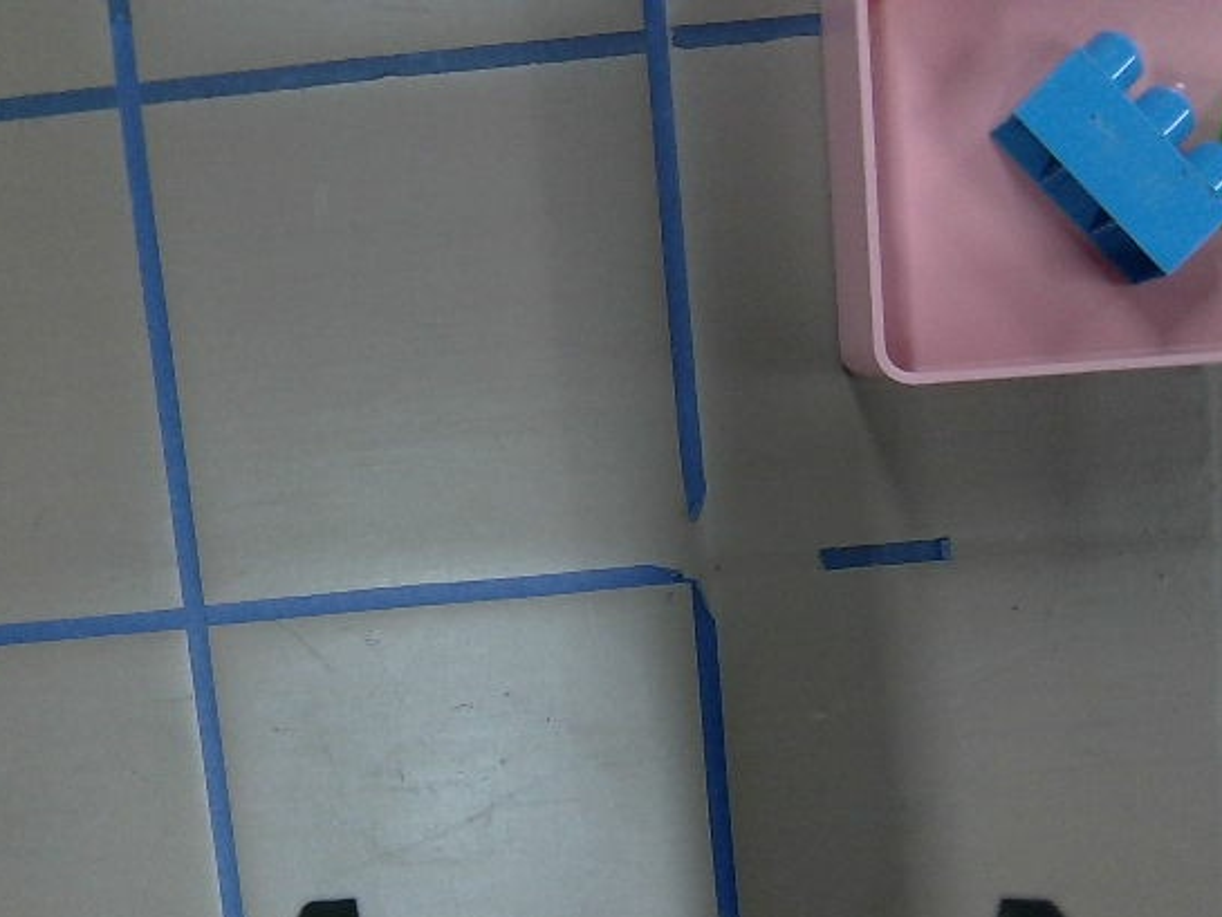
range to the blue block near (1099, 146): 42.9 centimetres
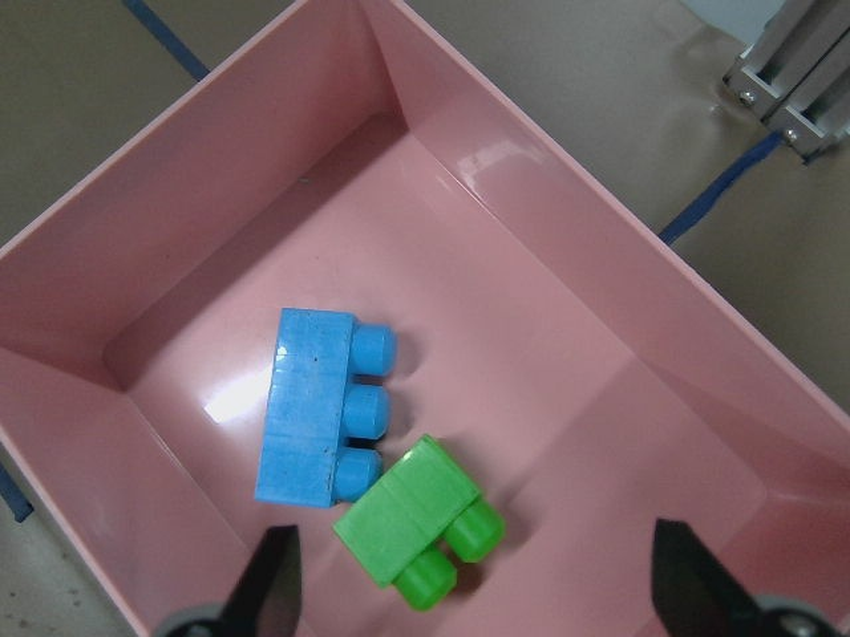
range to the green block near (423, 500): 29.1 centimetres
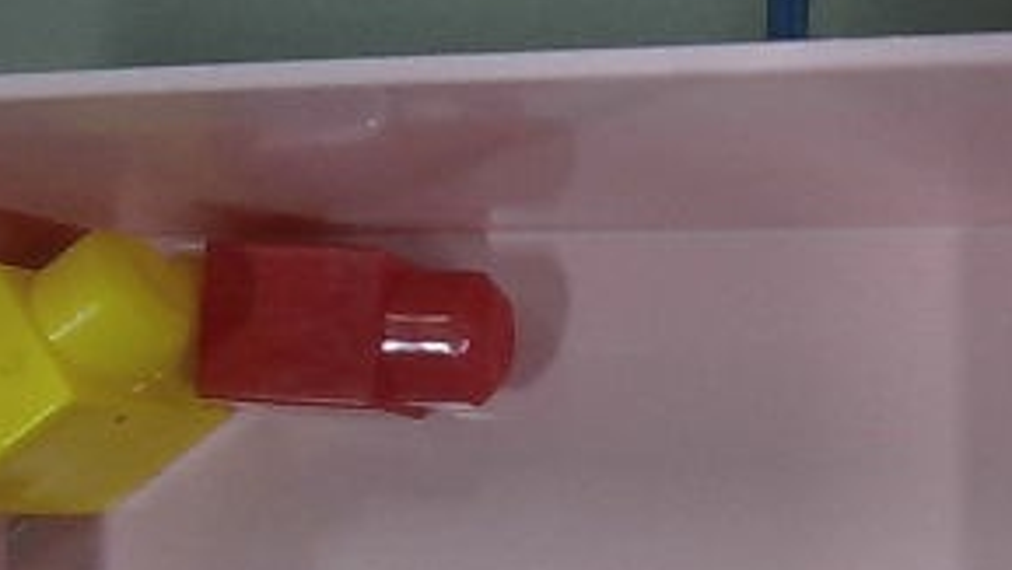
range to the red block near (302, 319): 30.9 centimetres
